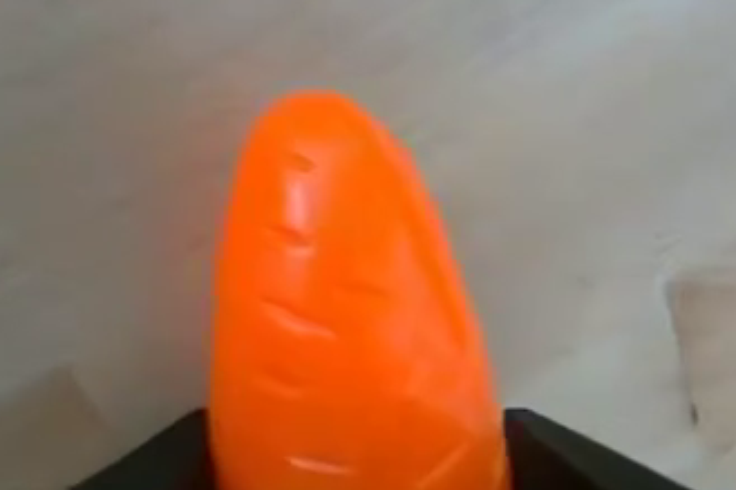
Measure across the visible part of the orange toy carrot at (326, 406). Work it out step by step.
Real size ~ 3.6 cm
Opposite edges: (210, 417), (493, 392)
Size in the image = sqrt((493 - 210)**2 + (417 - 392)**2) = 284 px
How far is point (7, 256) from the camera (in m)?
0.094
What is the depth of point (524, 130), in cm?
11.4
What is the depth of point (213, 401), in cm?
9.4
